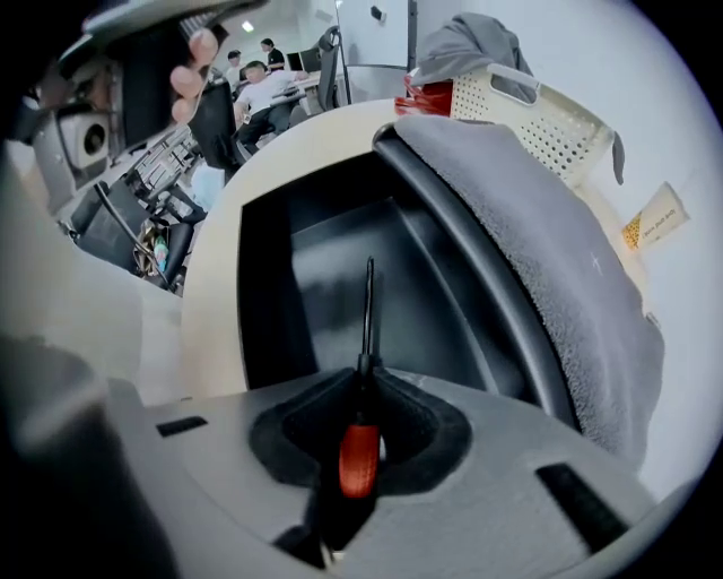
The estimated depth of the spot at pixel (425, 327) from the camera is 12.0 centimetres.
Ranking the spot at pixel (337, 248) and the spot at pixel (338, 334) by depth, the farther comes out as the spot at pixel (337, 248).
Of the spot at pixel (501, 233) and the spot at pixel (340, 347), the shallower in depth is the spot at pixel (501, 233).
